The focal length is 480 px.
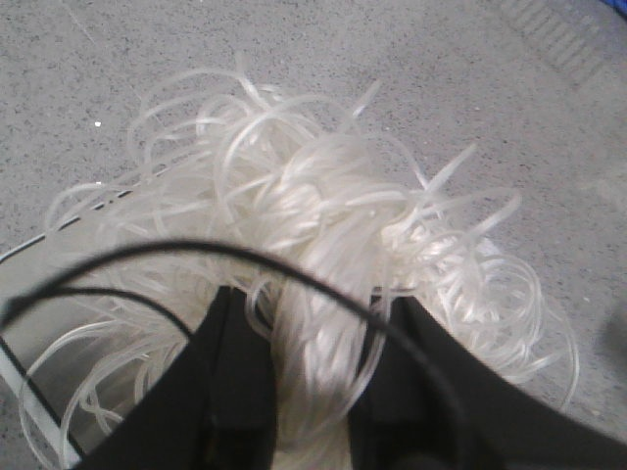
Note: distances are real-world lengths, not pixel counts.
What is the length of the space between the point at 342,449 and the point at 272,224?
50 millimetres

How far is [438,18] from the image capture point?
462mm

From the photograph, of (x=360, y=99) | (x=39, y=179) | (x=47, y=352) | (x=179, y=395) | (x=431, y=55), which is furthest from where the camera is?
(x=431, y=55)

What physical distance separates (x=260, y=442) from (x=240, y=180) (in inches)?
2.70

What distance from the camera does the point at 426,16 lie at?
0.457 m

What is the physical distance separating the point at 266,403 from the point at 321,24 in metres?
0.368

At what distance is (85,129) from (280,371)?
23.4 centimetres

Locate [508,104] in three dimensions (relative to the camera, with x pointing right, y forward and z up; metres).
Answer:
(0.177, 0.440, 0.099)

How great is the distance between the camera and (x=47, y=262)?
20.3 cm

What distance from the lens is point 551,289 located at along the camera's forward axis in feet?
1.160

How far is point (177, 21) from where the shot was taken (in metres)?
0.340

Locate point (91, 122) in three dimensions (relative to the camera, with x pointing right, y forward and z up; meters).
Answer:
(-0.129, 0.280, 0.052)

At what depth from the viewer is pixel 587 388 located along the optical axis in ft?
1.058

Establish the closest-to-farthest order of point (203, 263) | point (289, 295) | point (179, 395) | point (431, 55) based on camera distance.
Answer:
point (179, 395), point (289, 295), point (203, 263), point (431, 55)

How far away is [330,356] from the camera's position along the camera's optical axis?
9.2 centimetres

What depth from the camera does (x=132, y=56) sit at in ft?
1.026

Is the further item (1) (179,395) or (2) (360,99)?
(2) (360,99)

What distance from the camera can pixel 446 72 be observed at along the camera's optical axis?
0.428 m

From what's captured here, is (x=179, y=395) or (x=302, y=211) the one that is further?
(x=302, y=211)

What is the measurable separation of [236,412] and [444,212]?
293 mm

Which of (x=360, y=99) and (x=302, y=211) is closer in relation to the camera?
(x=302, y=211)

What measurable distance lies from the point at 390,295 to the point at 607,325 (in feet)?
1.078

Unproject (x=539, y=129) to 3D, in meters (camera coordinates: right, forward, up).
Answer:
(0.204, 0.439, 0.076)
